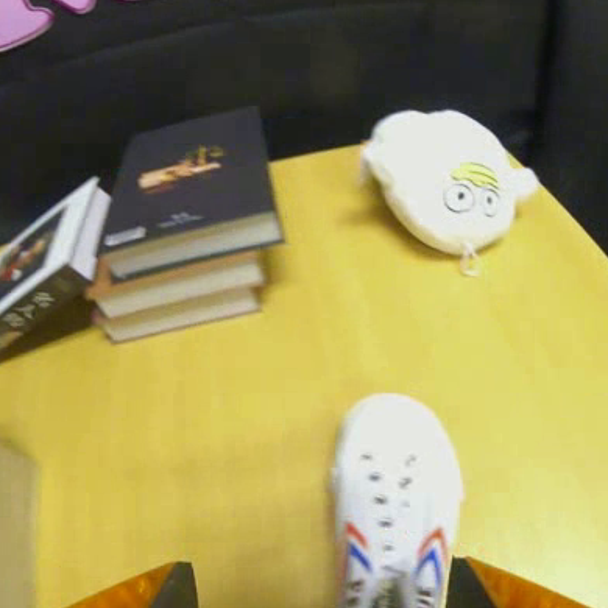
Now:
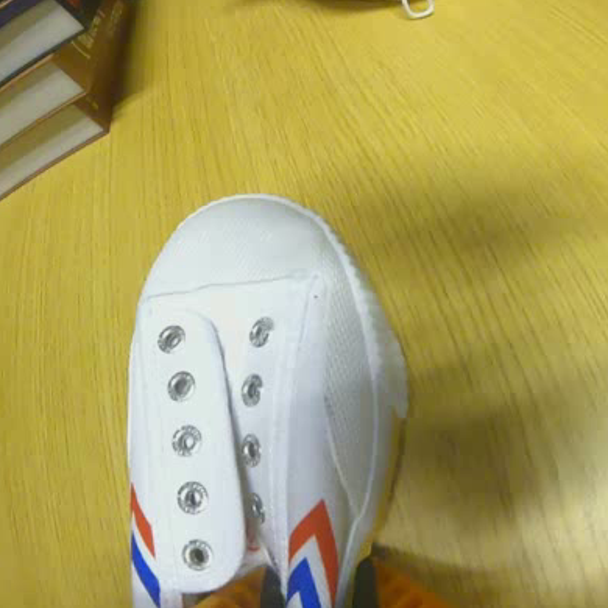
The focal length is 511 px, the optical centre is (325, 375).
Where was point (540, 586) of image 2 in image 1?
[522, 579]
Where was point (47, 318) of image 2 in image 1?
[227, 433]
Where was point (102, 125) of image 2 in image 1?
[257, 304]
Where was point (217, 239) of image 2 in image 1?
[393, 416]
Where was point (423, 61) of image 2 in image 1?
[473, 315]
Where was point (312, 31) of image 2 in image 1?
[401, 268]
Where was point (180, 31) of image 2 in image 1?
[304, 232]
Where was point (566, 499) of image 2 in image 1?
[532, 541]
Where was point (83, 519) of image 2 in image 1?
[260, 556]
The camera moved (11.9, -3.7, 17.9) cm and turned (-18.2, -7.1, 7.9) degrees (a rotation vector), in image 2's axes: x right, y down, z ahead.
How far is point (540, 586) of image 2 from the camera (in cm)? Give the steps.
Match in image 1: (522, 579)
Lens distortion: too large to triangulate
Depth ≈ 13.4 cm
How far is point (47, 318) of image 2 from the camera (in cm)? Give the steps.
Match in image 1: (227, 433)
Lens distortion: too large to triangulate
Depth ≈ 24.6 cm
